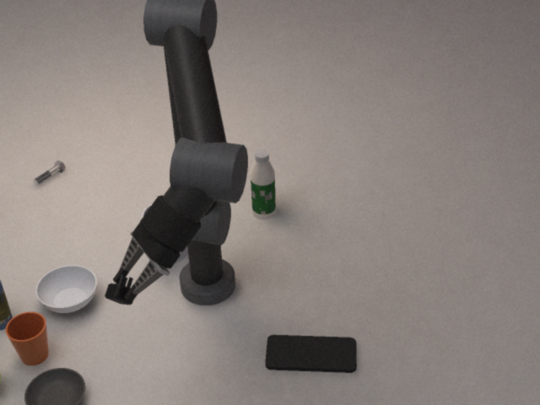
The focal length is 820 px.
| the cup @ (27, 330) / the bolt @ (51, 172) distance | 51cm |
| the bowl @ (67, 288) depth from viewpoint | 160cm |
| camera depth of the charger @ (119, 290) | 115cm |
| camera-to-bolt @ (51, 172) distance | 188cm |
